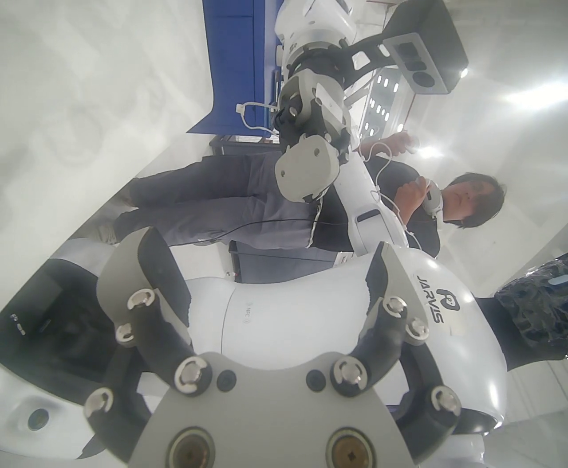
Who's farther from the camera here, point column 66, row 92 or point column 123, row 234? Answer in JSON.
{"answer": "point column 123, row 234"}
i need the depth for point column 501, row 150
(Unit: inches) Answer in JSON.
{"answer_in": 140.1}
closest to cam between point column 94, row 417 and point column 184, row 153? Answer in JSON.
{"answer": "point column 94, row 417"}
is point column 466, row 131 more distant from the lens than point column 57, row 164
Answer in JSON.
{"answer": true}
Tell me the distance between point column 501, row 150 and point column 466, row 131. (Unit: inches) Answer in JSON.
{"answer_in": 35.7}
What is the Euclidean distance between point column 184, row 153 and point column 94, row 417 (inches)? Answer in JSON.
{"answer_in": 77.4}
